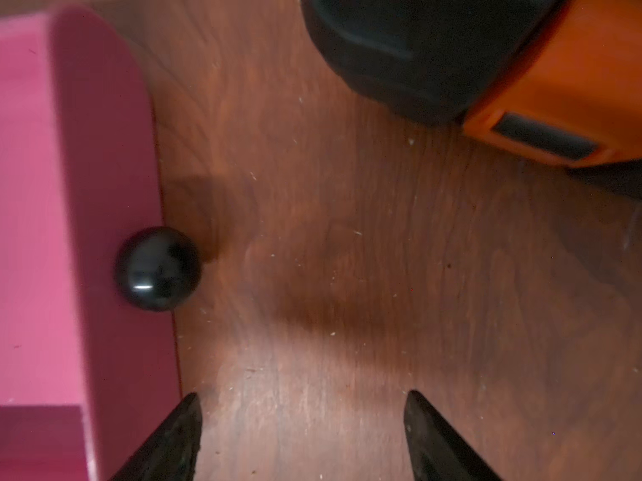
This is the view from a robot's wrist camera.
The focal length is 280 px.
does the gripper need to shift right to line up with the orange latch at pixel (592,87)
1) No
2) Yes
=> 2
